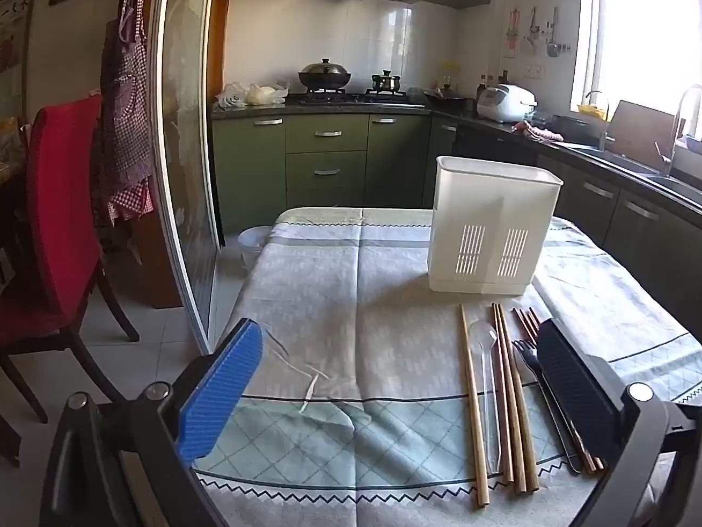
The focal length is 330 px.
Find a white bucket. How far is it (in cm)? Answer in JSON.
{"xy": [491, 209], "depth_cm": 35.8}
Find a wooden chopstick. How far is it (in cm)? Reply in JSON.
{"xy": [482, 490], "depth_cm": 17.9}
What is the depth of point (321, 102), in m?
1.77
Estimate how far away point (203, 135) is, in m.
1.39
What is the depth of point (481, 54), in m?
2.11
